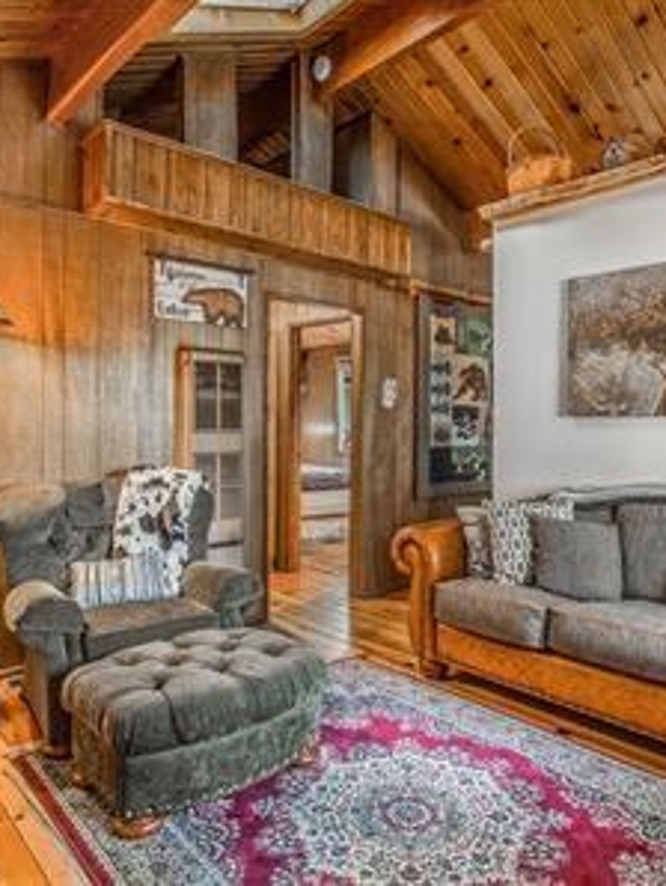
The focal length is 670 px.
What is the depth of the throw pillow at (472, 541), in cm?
338.4
